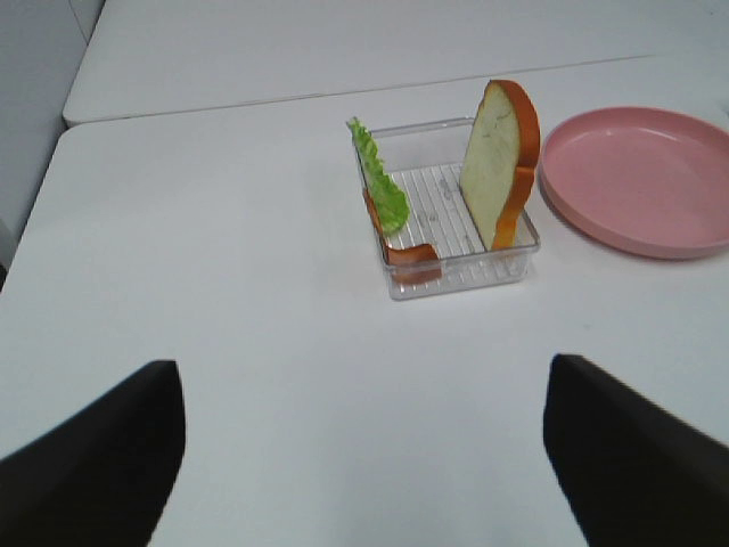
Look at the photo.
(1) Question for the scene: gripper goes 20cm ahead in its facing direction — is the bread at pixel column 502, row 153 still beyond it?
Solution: yes
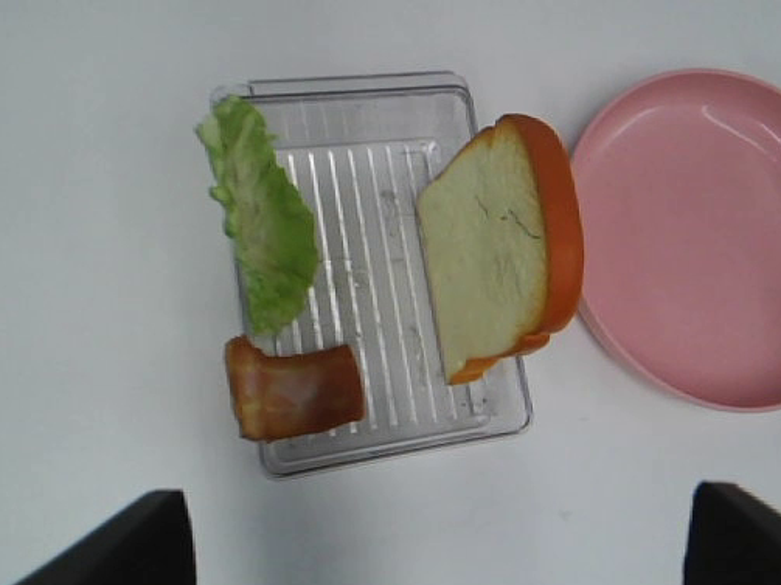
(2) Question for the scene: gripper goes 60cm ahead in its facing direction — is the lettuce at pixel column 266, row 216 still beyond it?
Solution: no
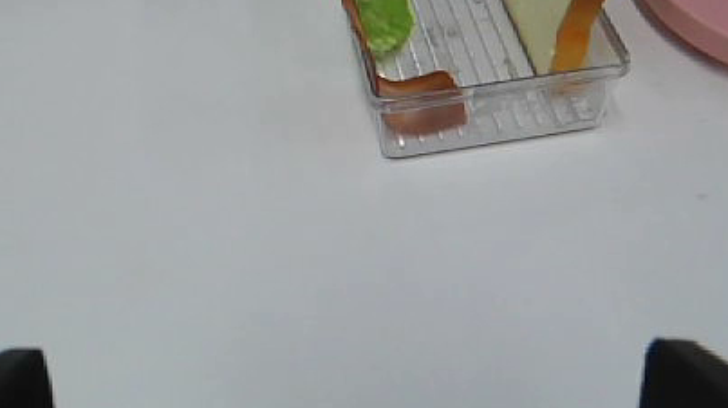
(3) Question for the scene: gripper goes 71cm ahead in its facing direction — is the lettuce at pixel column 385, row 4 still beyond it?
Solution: no
